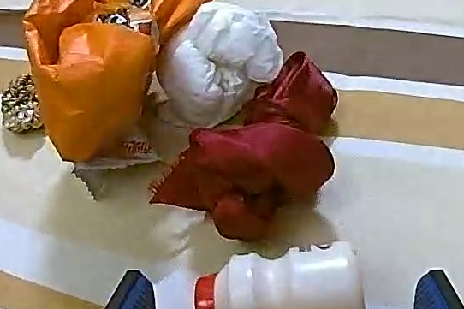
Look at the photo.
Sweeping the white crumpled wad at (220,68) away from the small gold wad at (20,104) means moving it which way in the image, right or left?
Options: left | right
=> right
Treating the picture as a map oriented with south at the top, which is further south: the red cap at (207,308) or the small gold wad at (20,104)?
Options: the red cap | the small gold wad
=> the small gold wad
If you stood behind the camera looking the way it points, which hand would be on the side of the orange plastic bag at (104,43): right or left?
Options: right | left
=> left
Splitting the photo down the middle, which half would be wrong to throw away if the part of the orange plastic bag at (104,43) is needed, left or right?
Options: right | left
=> left
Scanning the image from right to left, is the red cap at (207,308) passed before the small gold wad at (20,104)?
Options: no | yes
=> yes
